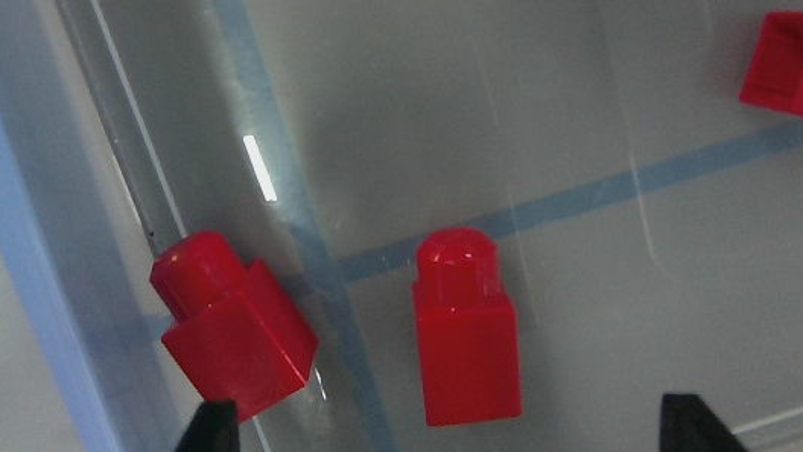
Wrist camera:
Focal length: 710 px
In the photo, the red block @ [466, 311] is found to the right of the gripper.
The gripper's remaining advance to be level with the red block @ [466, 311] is 0.057 metres.
